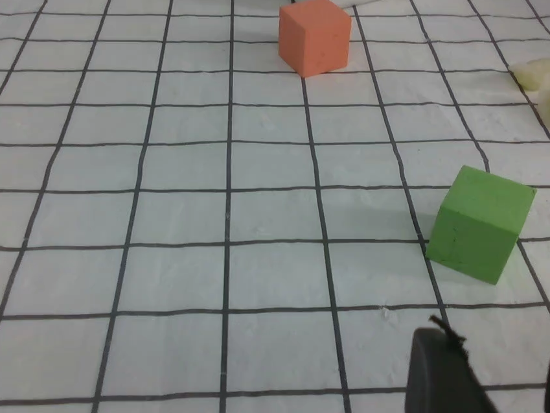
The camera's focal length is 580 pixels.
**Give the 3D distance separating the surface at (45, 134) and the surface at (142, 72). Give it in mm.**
Roughly 84mm

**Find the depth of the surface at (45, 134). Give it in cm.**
Roughly 34cm

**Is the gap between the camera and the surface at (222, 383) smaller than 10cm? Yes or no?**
No

